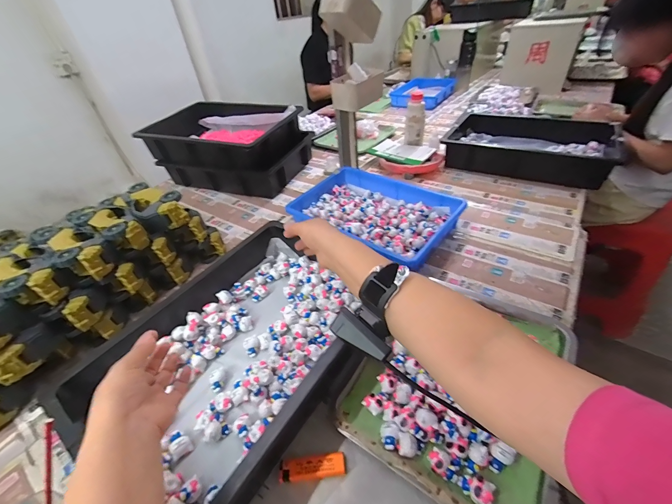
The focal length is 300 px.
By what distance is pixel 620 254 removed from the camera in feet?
4.214

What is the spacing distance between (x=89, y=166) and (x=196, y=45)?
0.929 m

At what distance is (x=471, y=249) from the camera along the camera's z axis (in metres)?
0.633

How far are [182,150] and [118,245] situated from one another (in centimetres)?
43.9

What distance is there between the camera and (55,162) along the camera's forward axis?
1545mm

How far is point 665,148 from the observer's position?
816 millimetres

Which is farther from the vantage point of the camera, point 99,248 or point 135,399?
point 99,248

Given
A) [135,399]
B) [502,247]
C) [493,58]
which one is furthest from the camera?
[493,58]

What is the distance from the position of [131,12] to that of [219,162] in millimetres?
1233

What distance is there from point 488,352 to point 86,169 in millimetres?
2109

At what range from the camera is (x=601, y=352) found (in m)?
1.114

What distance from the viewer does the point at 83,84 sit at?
147.8 centimetres

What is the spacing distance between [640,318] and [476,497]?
4.310 feet

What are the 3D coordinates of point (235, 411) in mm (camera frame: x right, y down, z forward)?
(-144, 229, 428)

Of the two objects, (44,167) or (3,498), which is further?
(44,167)

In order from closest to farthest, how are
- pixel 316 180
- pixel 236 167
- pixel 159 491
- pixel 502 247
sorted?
pixel 159 491
pixel 502 247
pixel 236 167
pixel 316 180

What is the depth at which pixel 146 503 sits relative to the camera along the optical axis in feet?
0.663

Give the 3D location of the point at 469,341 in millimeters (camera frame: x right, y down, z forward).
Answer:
(107, 72, 241)

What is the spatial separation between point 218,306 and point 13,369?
0.936 ft

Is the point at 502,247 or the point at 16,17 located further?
the point at 16,17

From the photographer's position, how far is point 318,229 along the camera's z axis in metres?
0.387

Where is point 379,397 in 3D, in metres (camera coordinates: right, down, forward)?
(0.059, 0.198, 0.408)

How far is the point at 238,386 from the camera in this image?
443mm
